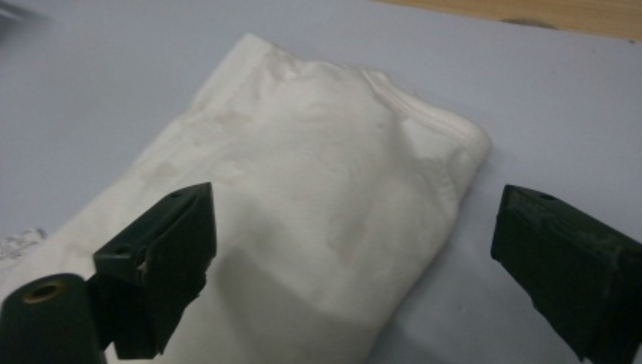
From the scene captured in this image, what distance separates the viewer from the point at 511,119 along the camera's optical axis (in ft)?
0.461

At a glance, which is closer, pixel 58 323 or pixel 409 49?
pixel 58 323

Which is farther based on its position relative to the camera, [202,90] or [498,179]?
[202,90]

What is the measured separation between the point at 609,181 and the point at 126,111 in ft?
0.806

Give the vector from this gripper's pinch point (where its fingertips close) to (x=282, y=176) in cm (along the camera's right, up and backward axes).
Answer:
(-2.2, 0.8, -0.3)

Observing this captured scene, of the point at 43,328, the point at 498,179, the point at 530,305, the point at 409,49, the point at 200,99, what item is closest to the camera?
the point at 43,328

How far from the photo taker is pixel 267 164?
12.1 centimetres

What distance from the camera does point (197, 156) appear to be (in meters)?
0.136

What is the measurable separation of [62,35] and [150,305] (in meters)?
0.344

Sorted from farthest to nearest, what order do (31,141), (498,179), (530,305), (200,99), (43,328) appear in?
(31,141)
(200,99)
(498,179)
(530,305)
(43,328)

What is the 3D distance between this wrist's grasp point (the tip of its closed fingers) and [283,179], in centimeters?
2.3

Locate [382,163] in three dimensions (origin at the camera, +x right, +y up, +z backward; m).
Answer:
(0.022, 0.006, -0.116)

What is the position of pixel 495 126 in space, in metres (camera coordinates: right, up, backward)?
(0.075, 0.023, -0.140)

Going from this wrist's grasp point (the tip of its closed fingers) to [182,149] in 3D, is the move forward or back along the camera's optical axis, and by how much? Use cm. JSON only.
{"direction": "forward", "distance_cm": 2.8}

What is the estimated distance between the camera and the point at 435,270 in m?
0.111

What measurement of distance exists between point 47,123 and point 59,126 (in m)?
0.013

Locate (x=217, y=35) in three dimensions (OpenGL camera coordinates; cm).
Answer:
(-7.4, 10.4, -23.5)

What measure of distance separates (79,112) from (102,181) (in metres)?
0.075

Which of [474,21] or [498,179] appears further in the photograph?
[474,21]

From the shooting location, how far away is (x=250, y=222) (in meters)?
0.107

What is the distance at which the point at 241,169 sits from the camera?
0.123 meters

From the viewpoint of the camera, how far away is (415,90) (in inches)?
6.40

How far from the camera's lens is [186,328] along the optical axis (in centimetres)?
8.1

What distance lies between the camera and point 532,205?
0.075 m

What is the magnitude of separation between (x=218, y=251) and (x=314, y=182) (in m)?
0.037

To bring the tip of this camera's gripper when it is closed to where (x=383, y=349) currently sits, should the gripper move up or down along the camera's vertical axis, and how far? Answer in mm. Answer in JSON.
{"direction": "down", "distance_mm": 45}

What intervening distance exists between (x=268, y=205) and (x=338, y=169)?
27mm
